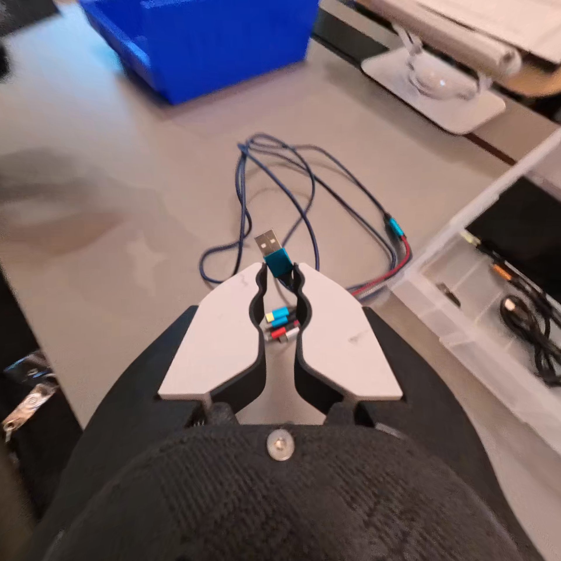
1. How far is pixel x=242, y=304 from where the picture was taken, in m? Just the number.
0.095
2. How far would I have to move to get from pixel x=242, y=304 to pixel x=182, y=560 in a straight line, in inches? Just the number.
2.7
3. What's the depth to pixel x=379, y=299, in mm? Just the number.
240
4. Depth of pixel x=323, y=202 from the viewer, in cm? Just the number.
28.8
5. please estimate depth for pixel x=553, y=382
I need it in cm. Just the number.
20.8
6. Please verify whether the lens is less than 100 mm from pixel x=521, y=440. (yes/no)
no
